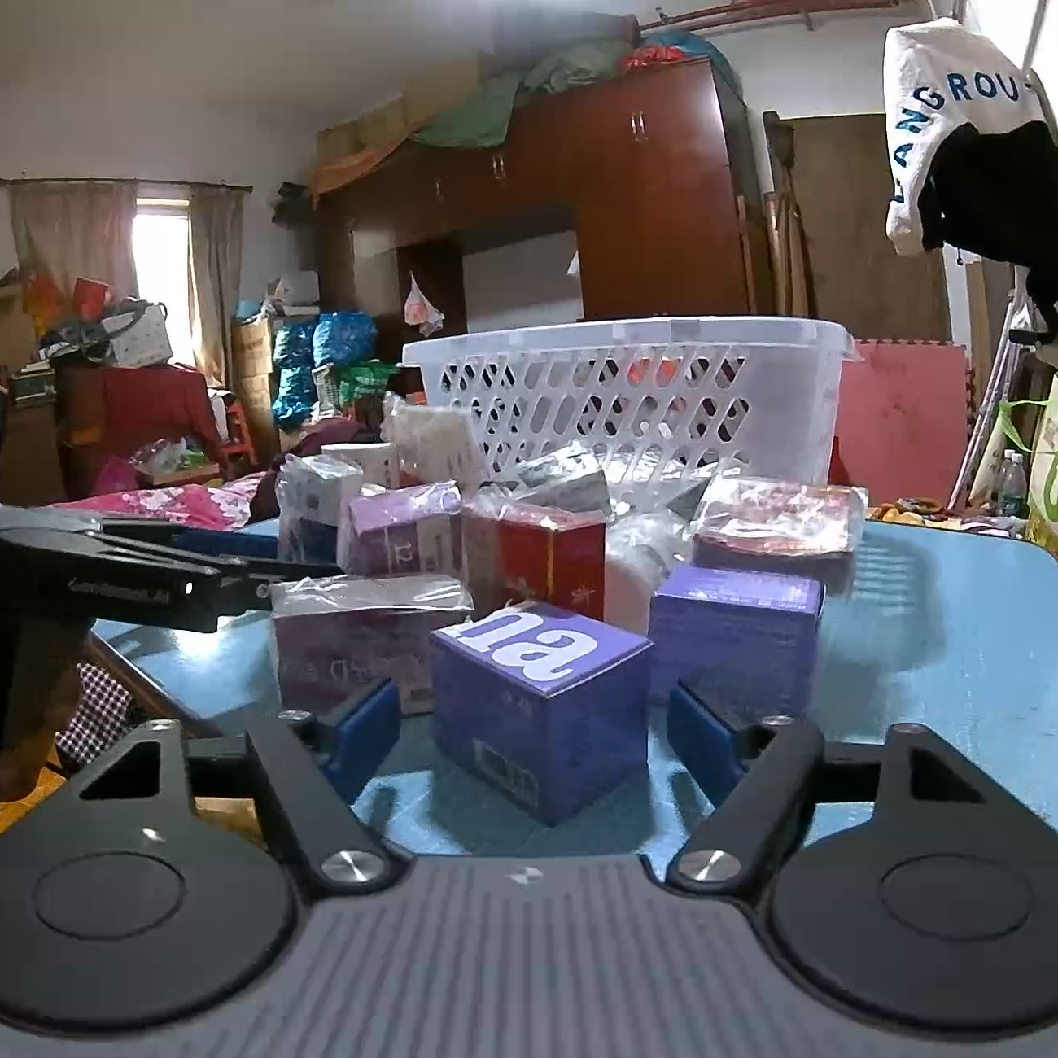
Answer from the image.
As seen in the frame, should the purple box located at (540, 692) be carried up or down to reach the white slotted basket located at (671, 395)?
up
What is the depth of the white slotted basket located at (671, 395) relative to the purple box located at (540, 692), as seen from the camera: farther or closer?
farther
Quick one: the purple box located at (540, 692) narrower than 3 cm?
No.
